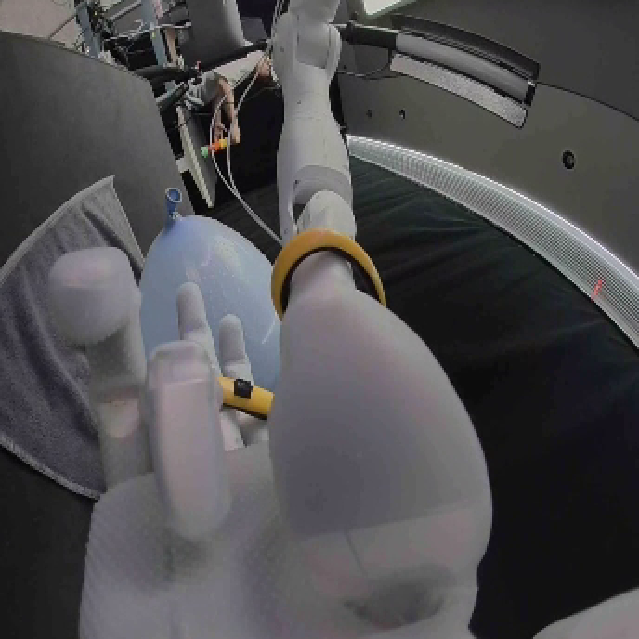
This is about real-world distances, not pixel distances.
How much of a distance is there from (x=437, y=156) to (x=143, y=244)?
2.013m

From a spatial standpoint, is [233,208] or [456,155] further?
[233,208]

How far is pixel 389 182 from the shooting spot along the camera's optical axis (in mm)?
2069

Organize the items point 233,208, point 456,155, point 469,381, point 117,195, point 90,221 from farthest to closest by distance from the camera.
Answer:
point 233,208, point 456,155, point 469,381, point 117,195, point 90,221

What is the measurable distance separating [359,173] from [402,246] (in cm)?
120.7

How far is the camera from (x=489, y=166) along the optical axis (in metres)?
1.292

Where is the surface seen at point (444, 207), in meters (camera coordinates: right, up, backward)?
(0.928, 0.657, -1.654)

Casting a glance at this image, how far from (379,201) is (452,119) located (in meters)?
0.747

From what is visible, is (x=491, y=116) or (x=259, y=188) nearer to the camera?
(x=491, y=116)

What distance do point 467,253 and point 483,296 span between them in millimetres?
307

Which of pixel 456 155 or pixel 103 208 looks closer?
pixel 103 208

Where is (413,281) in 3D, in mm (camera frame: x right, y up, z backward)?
(485, 157, -1243)

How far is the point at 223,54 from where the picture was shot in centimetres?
58.3

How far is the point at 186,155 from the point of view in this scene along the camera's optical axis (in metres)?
1.290

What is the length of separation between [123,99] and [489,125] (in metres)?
1.780

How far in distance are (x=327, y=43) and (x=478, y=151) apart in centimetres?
151.6

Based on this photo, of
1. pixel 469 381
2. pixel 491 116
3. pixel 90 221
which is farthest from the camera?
pixel 491 116

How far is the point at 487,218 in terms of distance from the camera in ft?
4.721

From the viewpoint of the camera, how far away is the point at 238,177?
2560 mm

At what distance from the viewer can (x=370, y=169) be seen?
2.359 meters

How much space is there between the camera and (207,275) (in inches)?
7.64

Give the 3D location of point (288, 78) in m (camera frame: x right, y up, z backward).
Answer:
(-0.047, 0.340, -0.362)

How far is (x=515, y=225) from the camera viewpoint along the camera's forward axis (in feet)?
4.094
